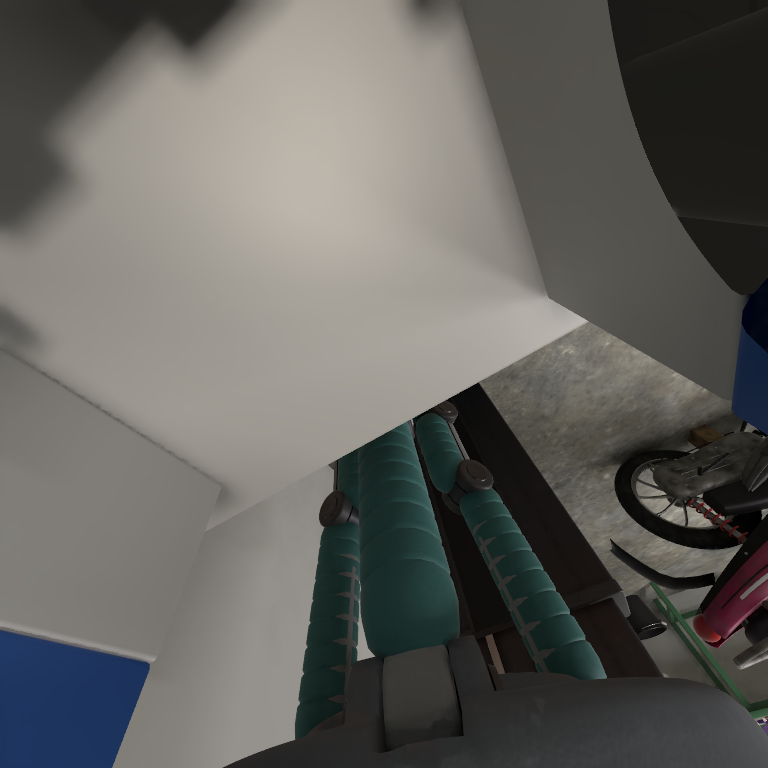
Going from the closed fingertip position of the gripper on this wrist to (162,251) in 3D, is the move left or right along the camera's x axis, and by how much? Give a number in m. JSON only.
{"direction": "left", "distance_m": 0.016}

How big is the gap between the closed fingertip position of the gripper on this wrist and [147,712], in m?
0.74

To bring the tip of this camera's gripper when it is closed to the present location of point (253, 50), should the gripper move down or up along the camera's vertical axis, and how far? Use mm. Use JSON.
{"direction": "up", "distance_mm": 20}

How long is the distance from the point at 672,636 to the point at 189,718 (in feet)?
13.48

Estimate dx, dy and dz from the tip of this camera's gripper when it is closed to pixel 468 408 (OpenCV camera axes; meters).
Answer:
(0.206, 0.060, 0.575)

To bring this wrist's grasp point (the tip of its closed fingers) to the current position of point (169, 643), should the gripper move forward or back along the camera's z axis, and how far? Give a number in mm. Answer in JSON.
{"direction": "forward", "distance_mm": 405}

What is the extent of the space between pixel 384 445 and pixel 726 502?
1.88 metres

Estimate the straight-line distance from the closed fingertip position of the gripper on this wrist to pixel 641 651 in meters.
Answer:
0.46

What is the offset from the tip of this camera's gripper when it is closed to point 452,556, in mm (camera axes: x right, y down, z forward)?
(119, 295, 354)

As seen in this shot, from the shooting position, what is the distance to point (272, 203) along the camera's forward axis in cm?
2.4

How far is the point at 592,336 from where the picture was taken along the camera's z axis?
1224mm

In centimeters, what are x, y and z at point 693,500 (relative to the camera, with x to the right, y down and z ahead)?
(132.8, 50.0, 133.3)

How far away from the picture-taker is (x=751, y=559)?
1.11m

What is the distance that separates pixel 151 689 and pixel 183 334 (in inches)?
32.05

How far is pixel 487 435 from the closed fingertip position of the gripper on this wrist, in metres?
0.55

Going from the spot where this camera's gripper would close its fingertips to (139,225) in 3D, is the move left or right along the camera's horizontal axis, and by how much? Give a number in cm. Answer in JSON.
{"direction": "left", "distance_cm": 1.7}

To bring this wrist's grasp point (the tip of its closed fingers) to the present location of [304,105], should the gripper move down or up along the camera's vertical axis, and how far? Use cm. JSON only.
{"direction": "up", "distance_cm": 1.8}

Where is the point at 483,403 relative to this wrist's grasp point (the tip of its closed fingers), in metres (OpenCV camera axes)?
(0.238, 0.047, 0.561)

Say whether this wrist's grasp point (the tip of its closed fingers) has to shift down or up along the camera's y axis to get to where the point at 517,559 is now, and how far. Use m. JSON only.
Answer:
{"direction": "down", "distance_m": 0.056}

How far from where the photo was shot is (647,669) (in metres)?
0.34
